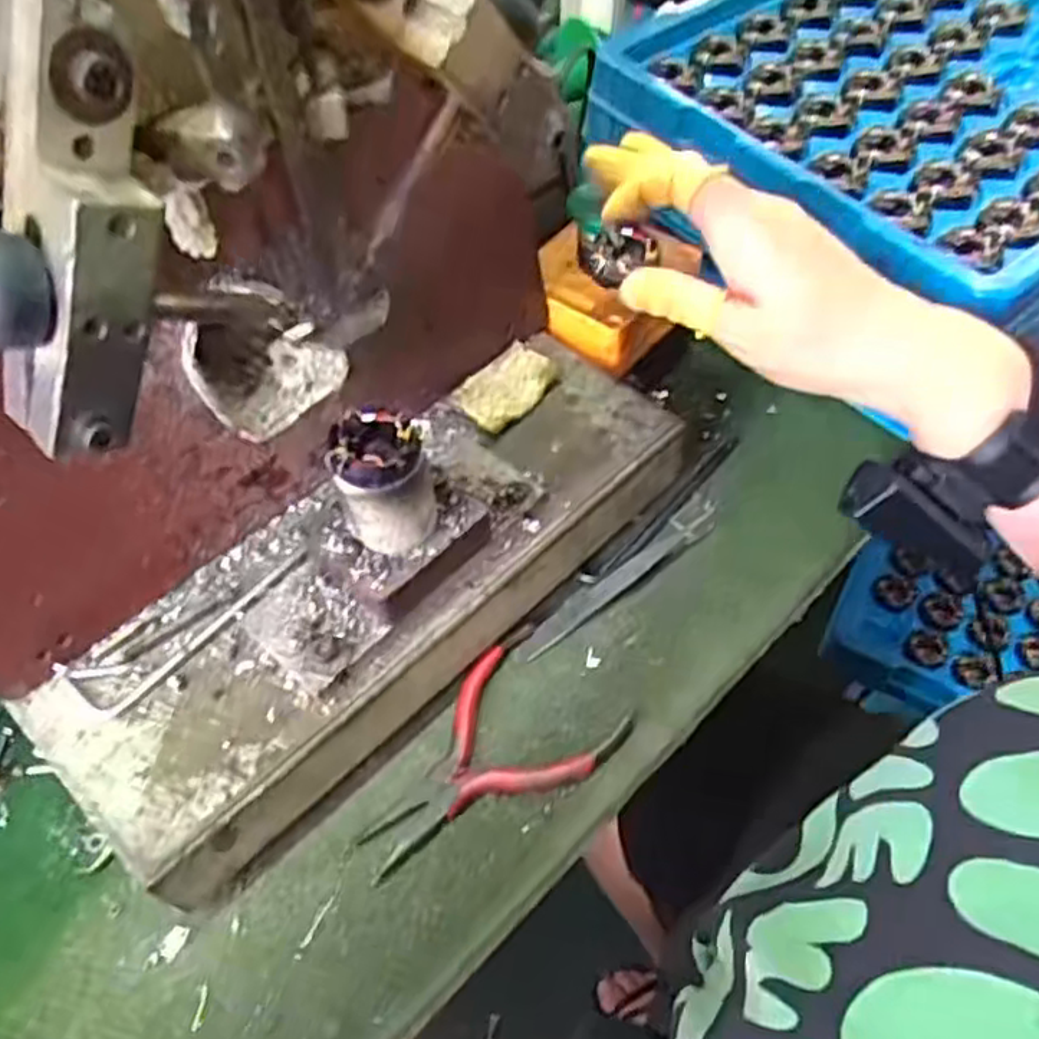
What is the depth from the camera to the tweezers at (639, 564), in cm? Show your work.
Edge pixels: (735, 442), (522, 663)
True span parallel to the image plane: about 14.9 cm
Apparent span = sqrt((735 - 522)^2 + (663 - 442)^2) = 307 px
Focal length: about 860 px
Depth = focal length * true span / apparent span = 860 * 14.9 / 307 = 41.7 cm
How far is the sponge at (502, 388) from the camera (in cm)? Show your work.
Edge pixels: (468, 419), (549, 357)
True span parallel to the image plane: about 4.8 cm
Apparent span = sqrt((549 - 468)^2 + (419 - 357)^2) = 102 px
Depth = focal length * true span / apparent span = 860 * 4.8 / 102 = 40.5 cm
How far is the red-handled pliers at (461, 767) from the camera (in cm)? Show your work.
Edge pixels: (533, 636), (356, 842)
True span parallel to the image plane: about 11.5 cm
Apparent span = sqrt((533 - 356)^2 + (842 - 636)^2) = 272 px
Depth = focal length * true span / apparent span = 860 * 11.5 / 272 = 36.4 cm
